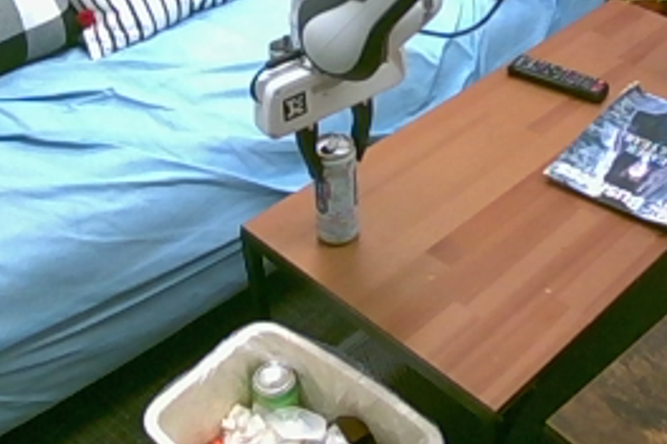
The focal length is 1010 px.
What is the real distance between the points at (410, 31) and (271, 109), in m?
0.202
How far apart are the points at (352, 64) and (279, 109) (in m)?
0.181
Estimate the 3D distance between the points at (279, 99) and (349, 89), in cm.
9.9
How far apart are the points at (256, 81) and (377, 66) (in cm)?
18.6
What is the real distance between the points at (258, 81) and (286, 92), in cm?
3.3
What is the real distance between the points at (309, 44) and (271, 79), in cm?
14.3
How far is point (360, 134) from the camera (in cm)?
125.5
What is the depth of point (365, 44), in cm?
96.6
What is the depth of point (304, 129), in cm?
117.9
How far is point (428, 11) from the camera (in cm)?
104.8
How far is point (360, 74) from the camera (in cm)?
99.2
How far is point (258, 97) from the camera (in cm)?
112.0
